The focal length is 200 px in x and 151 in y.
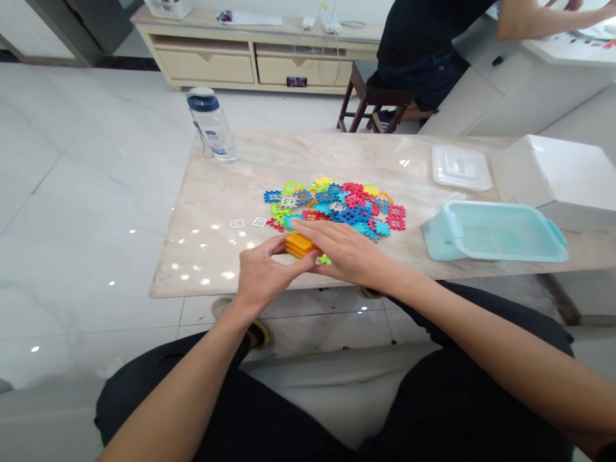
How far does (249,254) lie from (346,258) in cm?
12.9

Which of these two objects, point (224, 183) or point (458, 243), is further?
point (224, 183)

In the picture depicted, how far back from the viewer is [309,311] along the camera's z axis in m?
1.61

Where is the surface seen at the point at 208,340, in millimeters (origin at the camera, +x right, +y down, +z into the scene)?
(-121, 177, 252)

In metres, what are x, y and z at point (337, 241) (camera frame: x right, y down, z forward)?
(0.039, 0.019, 0.268)

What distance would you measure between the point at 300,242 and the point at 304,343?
0.73 m

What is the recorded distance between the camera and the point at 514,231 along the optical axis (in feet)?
1.62

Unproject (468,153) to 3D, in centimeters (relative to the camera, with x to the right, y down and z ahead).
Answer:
(59.9, -38.3, 73.8)

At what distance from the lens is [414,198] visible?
23.90 inches

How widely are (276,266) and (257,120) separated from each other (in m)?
1.63

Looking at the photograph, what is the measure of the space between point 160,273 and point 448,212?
65.7 cm

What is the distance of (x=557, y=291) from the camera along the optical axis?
0.95m

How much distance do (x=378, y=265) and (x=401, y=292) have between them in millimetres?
52

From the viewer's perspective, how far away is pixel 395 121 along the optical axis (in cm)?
110.9

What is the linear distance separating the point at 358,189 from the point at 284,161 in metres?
0.26

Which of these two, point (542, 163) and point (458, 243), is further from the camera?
point (542, 163)

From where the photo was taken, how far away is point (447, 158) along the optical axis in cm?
70.4

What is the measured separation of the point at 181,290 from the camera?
1.432 ft

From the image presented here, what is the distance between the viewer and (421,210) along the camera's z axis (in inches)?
23.17

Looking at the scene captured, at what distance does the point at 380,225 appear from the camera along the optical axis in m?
0.53
